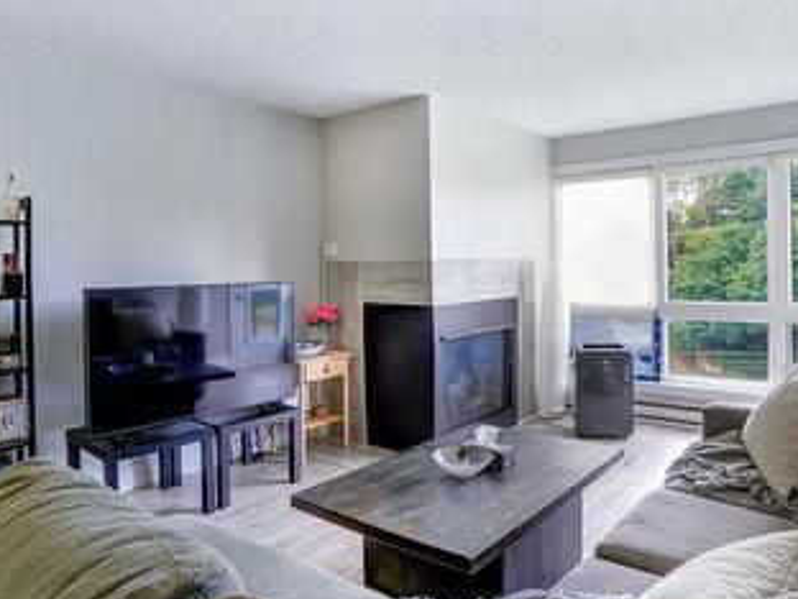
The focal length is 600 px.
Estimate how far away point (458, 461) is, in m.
2.221
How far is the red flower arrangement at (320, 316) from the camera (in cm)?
409.8
